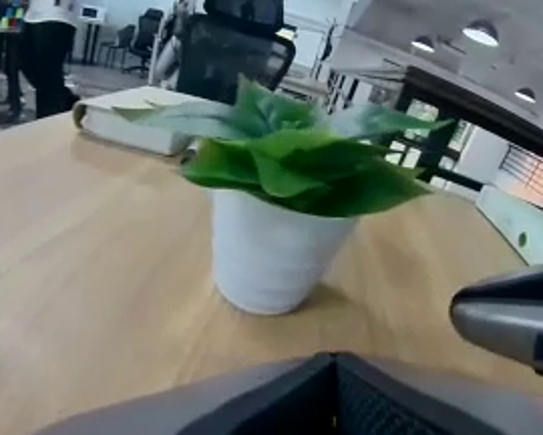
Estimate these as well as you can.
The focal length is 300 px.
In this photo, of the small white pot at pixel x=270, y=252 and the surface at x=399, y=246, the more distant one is the surface at x=399, y=246.
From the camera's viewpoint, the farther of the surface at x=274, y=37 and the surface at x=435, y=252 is the surface at x=274, y=37.
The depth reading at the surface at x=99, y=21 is 434.0 cm.
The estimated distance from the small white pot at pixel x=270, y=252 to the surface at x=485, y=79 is 791.6 cm.
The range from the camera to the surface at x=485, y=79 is 550.9 cm.
